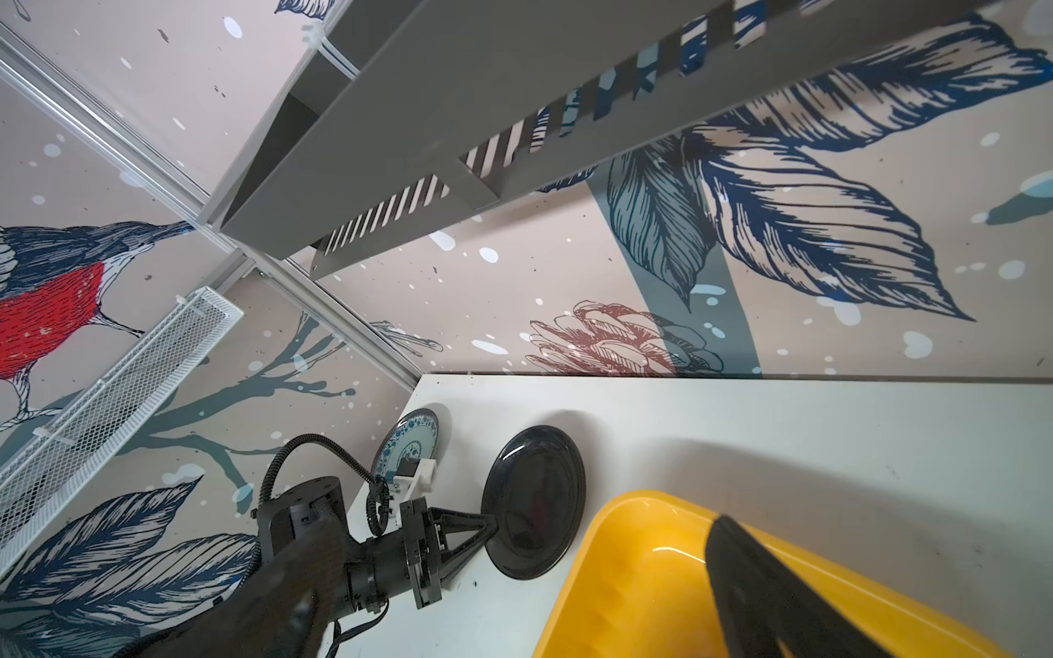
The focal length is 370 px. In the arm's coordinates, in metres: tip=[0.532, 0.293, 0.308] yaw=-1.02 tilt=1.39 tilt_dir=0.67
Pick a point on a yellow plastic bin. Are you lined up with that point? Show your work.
Yellow plastic bin: pixel (634, 604)
Going straight down, the gripper lands: below the picture
Offset right in the picture ≈ -0.069 m
Offset up in the picture ≈ 0.063 m
Picture right, in the arm's axes = (cos(yaw), sin(yaw)) = (cos(-1.02), sin(-1.02)) = (0.523, -0.852)
Picture up, in the arm's axes = (-sin(yaw), cos(yaw)) = (0.852, 0.523)
Move = offset right · picture right + offset up · picture up = -0.069 · (0.523, -0.852) + 0.063 · (0.852, 0.523) = (0.018, 0.092) m
Target = tip + move = (0.532, 0.293) + (0.018, 0.092) = (0.550, 0.385) m
Distance to move = √(0.018² + 0.092²) = 0.094 m
Lined up (within 0.02 m)? 0.094 ≥ 0.02, so no
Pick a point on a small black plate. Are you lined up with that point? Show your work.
Small black plate: pixel (535, 481)
Going straight down, the gripper lands: below the picture
Offset right in the picture ≈ -0.161 m
Offset up in the picture ≈ 0.192 m
Picture right, in the arm's axes = (cos(yaw), sin(yaw)) = (cos(-1.02), sin(-1.02)) = (0.523, -0.852)
Picture up, in the arm's axes = (-sin(yaw), cos(yaw)) = (0.852, 0.523)
Move = offset right · picture right + offset up · picture up = -0.161 · (0.523, -0.852) + 0.192 · (0.852, 0.523) = (0.079, 0.238) m
Target = tip + move = (0.532, 0.293) + (0.079, 0.238) = (0.611, 0.531) m
Distance to move = √(0.079² + 0.238²) = 0.251 m
Lined up (within 0.02 m)? 0.251 ≥ 0.02, so no
